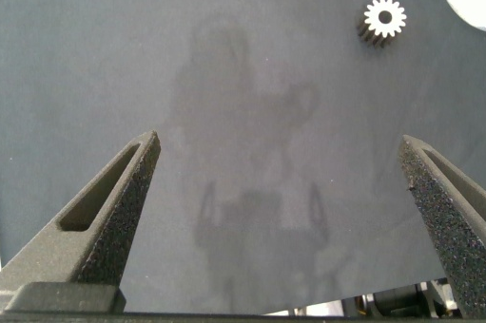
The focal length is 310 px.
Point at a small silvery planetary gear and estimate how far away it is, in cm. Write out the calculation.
Position in the image: (382, 22)
Endpoints: (365, 12), (401, 32)
Apparent size = √((401 - 365)² + (32 - 12)²) = 41 px
Real size ≈ 4.2 cm
Distance = focal length · real size / apparent size = 310 · 4.2 / 41 = 31.8 cm
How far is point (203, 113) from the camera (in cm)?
33.1
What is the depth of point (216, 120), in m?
0.33
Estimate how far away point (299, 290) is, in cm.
31.5
